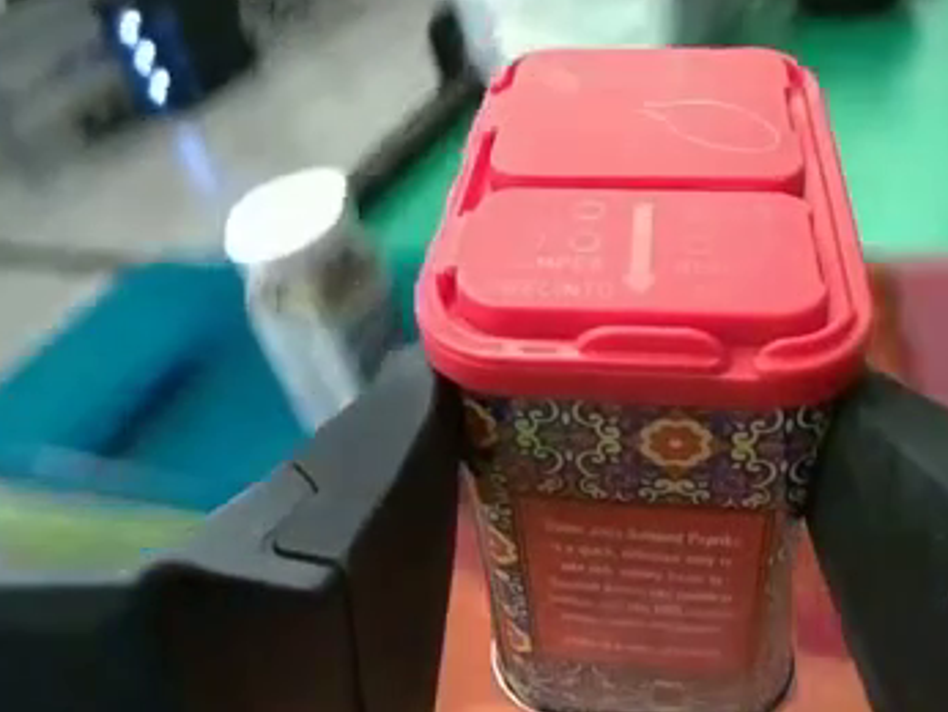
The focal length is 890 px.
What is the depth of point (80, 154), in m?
3.234
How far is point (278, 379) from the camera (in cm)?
42.5
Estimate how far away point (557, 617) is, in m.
0.111
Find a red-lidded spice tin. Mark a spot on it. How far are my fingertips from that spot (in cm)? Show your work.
Where the fingertips would meet: pixel (625, 393), depth: about 11.0 cm
Red-lidded spice tin: pixel (647, 313), depth: about 8.5 cm
Ahead = object depth - fingertip depth = 8.5 - 11.0 = -2.5 cm
Right of the fingertips: about 0.0 cm
Down from the fingertips: about -1.2 cm
Straight-line distance = sqrt(ahead^2 + right^2 + down^2) = sqrt((-2.5)^2 + 0.0^2 + (-1.2)^2) = 2.8 cm
